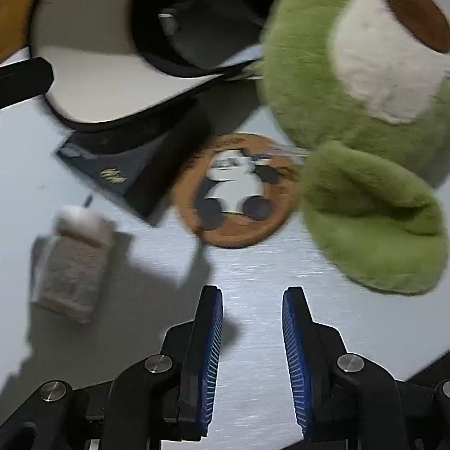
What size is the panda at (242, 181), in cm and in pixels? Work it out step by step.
Physical size: about 9.6 cm
Endpoints: (206, 243), (269, 138)
Size in pixels = sqrt((269 - 206)^2 + (243 - 138)^2) = 122 px
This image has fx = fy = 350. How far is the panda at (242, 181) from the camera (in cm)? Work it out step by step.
Distance from the camera = focal length * physical size / size in pixels = 350 * 9.6 / 122 = 27.5 cm
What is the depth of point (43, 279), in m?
0.203
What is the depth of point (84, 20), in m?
0.244
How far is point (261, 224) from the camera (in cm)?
24.3
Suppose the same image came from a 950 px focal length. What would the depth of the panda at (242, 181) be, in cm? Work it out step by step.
Distance from the camera = focal length * physical size / size in pixels = 950 * 9.6 / 122 = 74.8 cm
